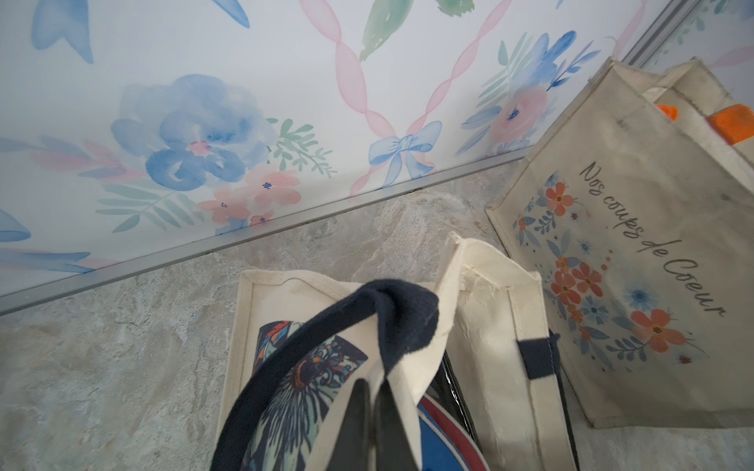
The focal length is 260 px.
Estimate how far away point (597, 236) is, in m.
0.309
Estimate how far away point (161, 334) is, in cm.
32.9
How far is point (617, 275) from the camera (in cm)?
29.7
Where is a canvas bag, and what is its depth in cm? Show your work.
Position in the image: (624, 210)
Edges: (620, 64), (620, 425)
Apparent size = 425 - 64 = 361 px
Actual size ≈ 39.0 cm
Depth = focal length · actual size / apparent size = 260 · 39.0 / 361 = 28.1 cm
